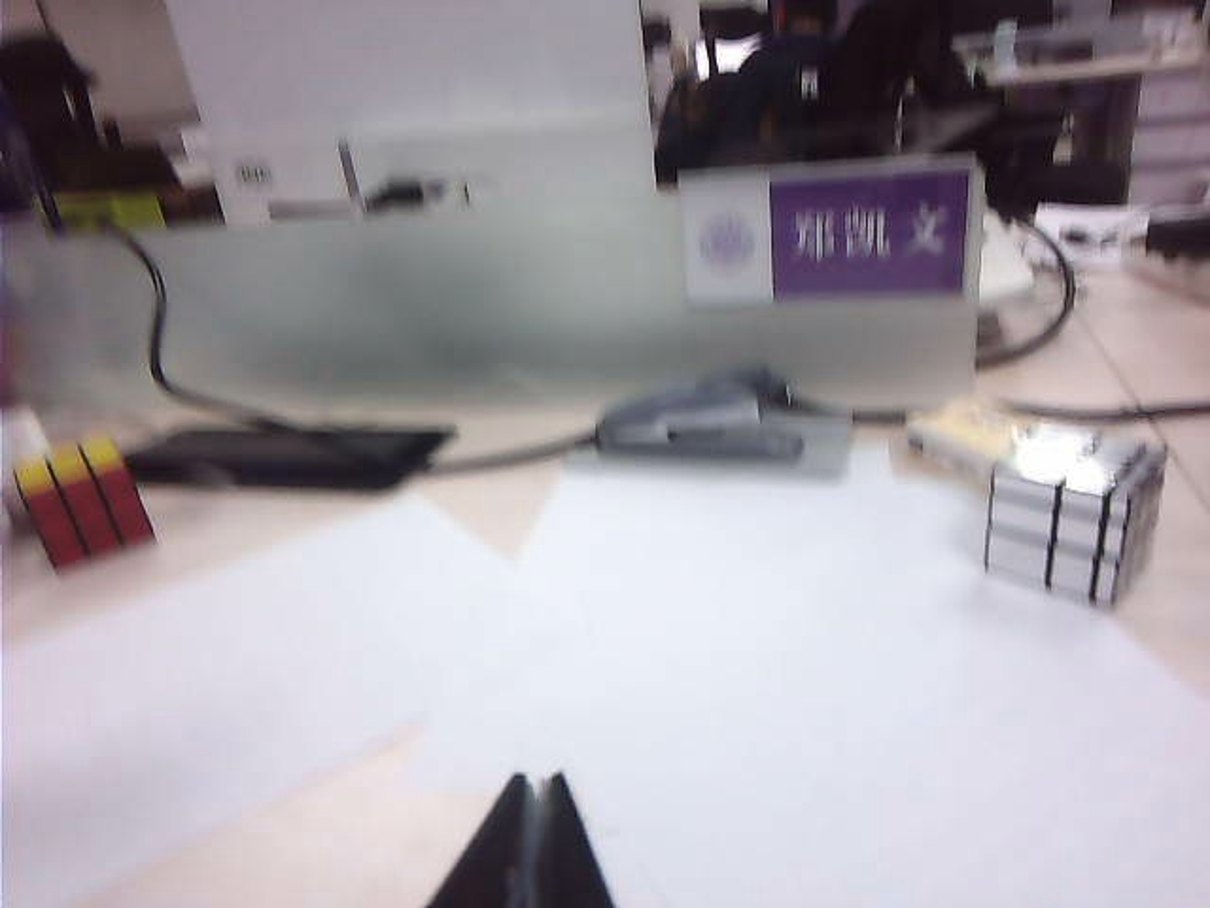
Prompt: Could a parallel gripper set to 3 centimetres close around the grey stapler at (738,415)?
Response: no

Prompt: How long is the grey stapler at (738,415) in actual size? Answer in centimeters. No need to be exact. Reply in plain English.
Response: Approximately 15 centimetres.

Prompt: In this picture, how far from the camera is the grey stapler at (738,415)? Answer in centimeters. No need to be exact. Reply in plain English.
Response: Close to 54 centimetres.

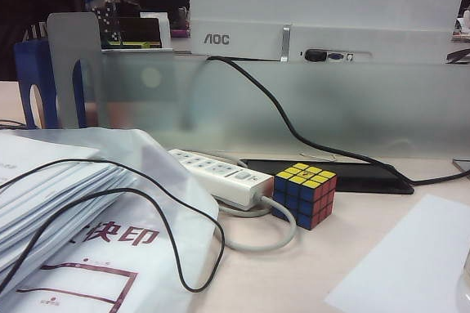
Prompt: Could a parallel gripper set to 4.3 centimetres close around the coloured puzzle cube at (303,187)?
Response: no

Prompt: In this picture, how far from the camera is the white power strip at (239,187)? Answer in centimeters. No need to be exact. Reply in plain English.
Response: Close to 46 centimetres.

